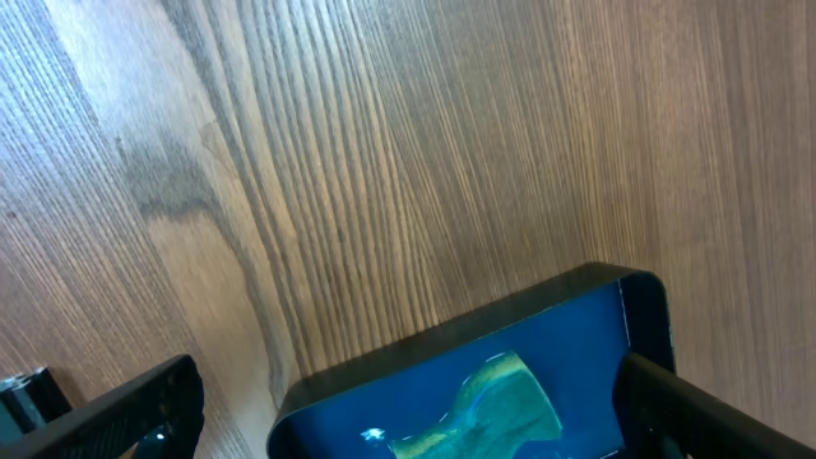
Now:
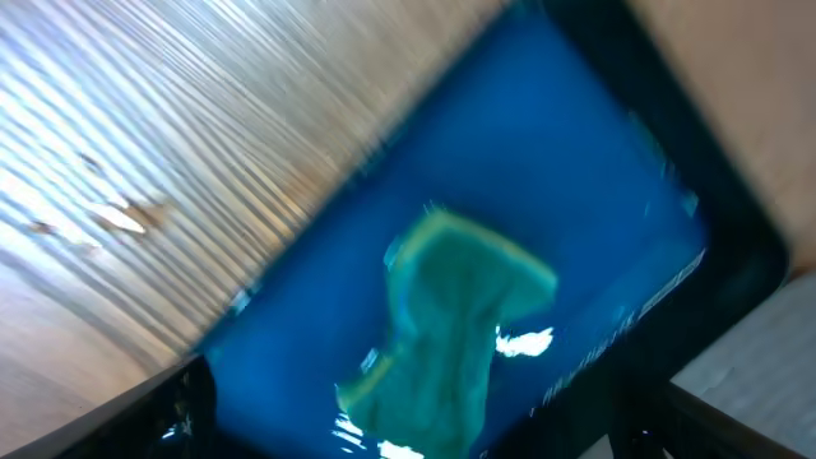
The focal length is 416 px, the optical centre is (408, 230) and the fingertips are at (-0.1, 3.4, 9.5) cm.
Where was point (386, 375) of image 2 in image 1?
[437, 445]
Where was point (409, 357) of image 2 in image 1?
[460, 439]
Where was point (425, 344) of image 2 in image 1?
[478, 436]
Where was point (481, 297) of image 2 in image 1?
[522, 419]
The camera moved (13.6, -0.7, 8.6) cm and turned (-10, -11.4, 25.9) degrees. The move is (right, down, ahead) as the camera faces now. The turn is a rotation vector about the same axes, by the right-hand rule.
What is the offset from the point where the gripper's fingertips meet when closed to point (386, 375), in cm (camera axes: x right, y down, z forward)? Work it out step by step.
Match in image 1: (437, 445)
Lens distortion: small
Without the rotation = (437, 445) rotated by (10, 11.4, -25.9) degrees = (591, 320)
Disparity in x = 591 - 386 = 205 px
Pixels from centre = 591 - 408 = 183 px
Depth = (focal length * move right - pixels from centre * move ahead) / disparity = (416 * 13.6 - 183 * 8.6) / 205 = (5657.6 - 1573.8) / 205 = 4083.8 / 205 = 19.9 cm
Right of the camera = (x - centre x) * depth / focal length = (386 - 408) * 19.9 / 416 = -1.1 cm
Down from the camera = (y - centre y) * depth / focal length = (375 - 230) * 19.9 / 416 = 6.9 cm
From the fingertips = (right, down, depth) - fingertips = (-1.1, 6.9, 19.9) - (-0.1, 3.4, 9.5) = (-1.0, 3.5, 10.4) cm
If I closed now, would that point be between the fingertips? no
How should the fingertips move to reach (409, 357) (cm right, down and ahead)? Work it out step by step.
Match in image 1: (460, 439)
Lens distortion: small
Without the rotation = (460, 439) rotated by (10, 11.4, -25.9) degrees = (611, 306)
Disparity in x = 611 - 409 = 202 px
Pixels from centre = 611 - 408 = 203 px
Depth = (focal length * move right - pixels from centre * move ahead) / disparity = (416 * 13.6 - 203 * 8.6) / 202 = (5657.6 - 1745.8) / 202 = 3911.8 / 202 = 19.4 cm
Right of the camera = (x - centre x) * depth / focal length = (409 - 408) * 19.4 / 416 = 0.0 cm
Down from the camera = (y - centre y) * depth / focal length = (357 - 230) * 19.4 / 416 = 5.9 cm
From the fingertips = (right, down, depth) - fingertips = (0.0, 5.9, 19.4) - (-0.1, 3.4, 9.5) = (0.1, 2.5, 9.9) cm
If I closed now, would that point be between the fingertips? no
